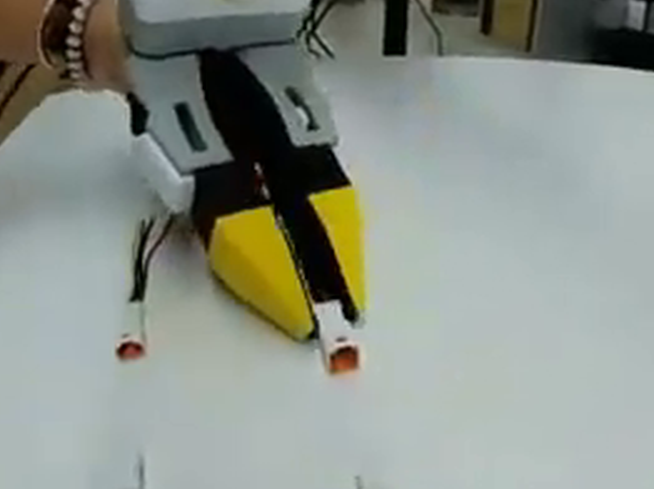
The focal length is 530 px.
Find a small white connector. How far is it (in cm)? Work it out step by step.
Position in the image: (340, 355)
Edge pixels: (326, 302), (346, 371)
Size in the image = √((346 - 326)² + (371 - 302)²) = 72 px
True size ≈ 2.6 cm
Depth = focal length × true size / size in the image = 530 × 2.6 / 72 = 19.1 cm
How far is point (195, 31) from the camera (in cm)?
18.8
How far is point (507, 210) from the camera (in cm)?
27.5
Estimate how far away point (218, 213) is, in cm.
17.5
